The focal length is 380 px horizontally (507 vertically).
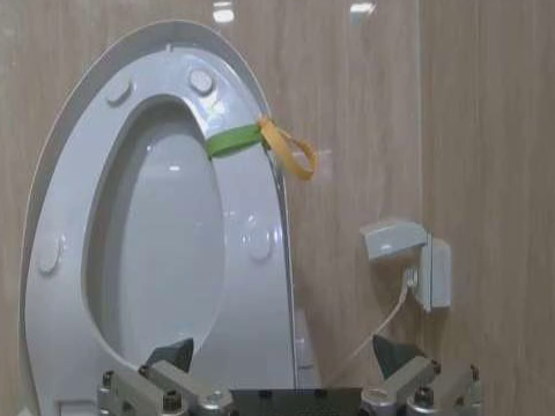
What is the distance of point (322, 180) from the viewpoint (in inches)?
33.78

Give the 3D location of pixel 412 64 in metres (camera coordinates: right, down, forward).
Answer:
(0.300, -0.241, 0.846)

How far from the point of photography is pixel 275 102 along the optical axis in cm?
86.0

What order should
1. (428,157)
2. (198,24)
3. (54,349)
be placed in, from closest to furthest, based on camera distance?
(54,349) → (198,24) → (428,157)

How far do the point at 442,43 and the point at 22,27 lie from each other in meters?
0.936

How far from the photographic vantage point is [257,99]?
1.854ft

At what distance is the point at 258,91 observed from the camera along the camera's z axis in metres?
0.562

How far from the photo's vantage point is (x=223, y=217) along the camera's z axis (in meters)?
0.514

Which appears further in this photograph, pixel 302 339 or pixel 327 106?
pixel 327 106

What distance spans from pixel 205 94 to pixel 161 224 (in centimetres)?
16.6

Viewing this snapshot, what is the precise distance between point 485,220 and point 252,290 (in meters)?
0.366

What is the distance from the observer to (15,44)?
2.879 ft

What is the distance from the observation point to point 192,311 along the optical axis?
560 millimetres

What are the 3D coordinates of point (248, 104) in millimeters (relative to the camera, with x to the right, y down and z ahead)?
(-45, -116, 560)

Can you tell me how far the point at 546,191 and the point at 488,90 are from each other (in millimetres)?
174

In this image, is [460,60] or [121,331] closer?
[121,331]

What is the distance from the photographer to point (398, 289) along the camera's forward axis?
850mm

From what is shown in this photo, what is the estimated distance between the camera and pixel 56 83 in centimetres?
87.4

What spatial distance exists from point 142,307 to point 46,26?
0.633 m

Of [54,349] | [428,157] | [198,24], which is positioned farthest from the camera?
[428,157]

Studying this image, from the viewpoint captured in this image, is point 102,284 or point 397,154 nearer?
point 102,284

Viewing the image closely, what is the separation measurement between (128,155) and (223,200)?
7.06 inches

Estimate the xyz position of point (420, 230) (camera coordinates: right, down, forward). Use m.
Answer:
(0.271, 0.032, 0.710)
